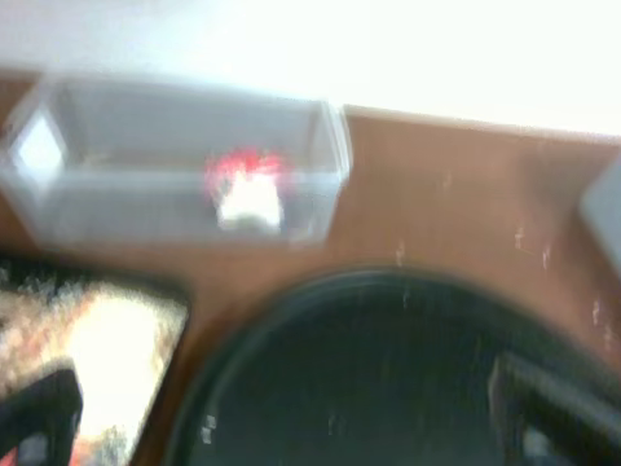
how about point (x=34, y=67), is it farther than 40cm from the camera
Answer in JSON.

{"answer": true}

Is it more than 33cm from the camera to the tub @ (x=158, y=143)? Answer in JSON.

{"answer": true}

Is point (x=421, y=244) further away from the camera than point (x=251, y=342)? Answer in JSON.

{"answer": true}

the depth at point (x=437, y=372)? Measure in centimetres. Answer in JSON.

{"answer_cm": 35.3}

